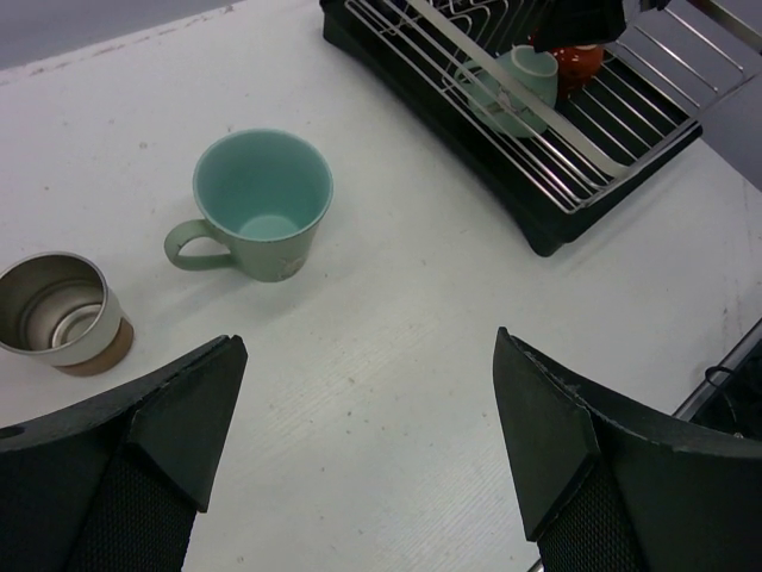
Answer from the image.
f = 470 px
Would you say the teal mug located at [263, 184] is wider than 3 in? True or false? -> true
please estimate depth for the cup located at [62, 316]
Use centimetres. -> About 37.4 cm from the camera.
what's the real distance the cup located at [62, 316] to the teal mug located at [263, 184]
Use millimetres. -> Just about 198 mm.
